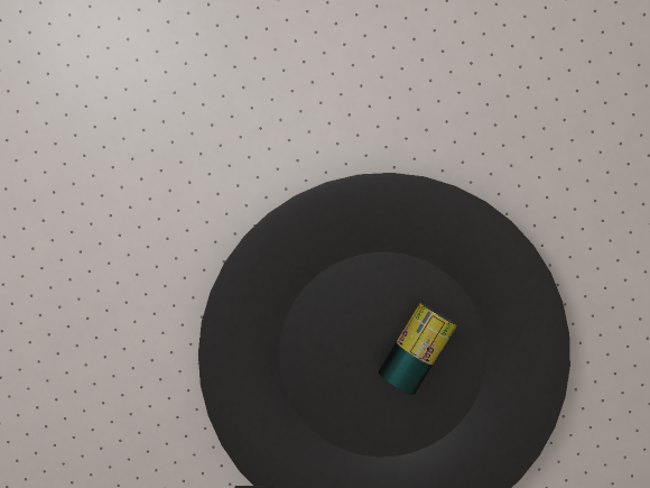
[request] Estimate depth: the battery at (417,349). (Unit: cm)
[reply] 41.6 cm.
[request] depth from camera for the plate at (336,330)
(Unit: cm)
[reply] 44.1 cm.
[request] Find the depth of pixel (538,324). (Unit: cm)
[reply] 43.2 cm.
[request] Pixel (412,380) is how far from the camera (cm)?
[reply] 41.8 cm.
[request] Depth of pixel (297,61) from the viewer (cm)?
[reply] 43.2 cm.
